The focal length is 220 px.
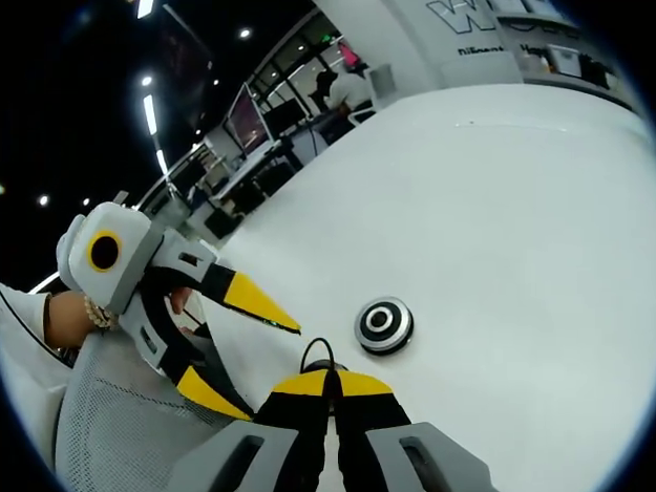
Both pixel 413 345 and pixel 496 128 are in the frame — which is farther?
pixel 496 128

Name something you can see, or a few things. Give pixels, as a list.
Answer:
- thin black rubber ring (314, 342)

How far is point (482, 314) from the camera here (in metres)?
0.122

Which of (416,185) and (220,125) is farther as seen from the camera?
(220,125)

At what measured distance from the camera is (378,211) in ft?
0.914

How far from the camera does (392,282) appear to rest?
7.41 inches

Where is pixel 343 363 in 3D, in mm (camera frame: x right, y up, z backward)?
(12, -91, -155)

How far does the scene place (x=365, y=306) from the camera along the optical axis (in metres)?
0.162

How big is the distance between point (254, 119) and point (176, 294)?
659mm

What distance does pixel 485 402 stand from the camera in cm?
8.0

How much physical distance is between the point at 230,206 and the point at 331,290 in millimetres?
3853

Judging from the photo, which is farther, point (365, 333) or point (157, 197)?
point (157, 197)

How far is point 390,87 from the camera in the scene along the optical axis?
151.4cm

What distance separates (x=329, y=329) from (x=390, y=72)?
211.4 centimetres

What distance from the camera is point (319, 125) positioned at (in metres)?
1.855

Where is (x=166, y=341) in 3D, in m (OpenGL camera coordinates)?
(-0.107, -0.060, -0.107)

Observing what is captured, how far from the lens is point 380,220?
26.2cm

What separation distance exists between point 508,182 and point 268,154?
63.4cm
